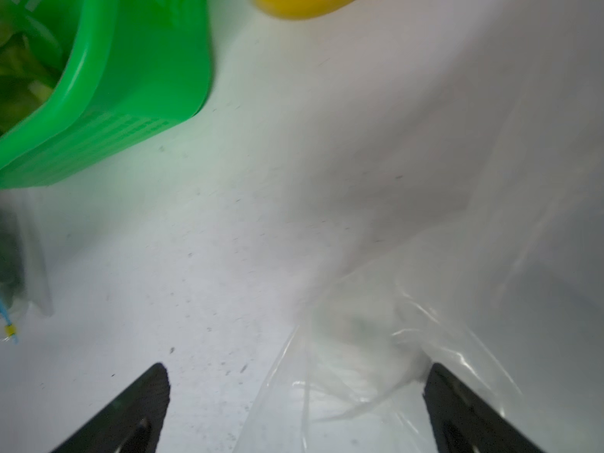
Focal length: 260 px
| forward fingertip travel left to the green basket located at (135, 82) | 4 inches |
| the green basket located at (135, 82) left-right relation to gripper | Left |
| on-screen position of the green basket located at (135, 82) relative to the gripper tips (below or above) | Above |
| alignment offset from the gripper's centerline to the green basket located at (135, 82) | 4 inches left, then 4 inches up |
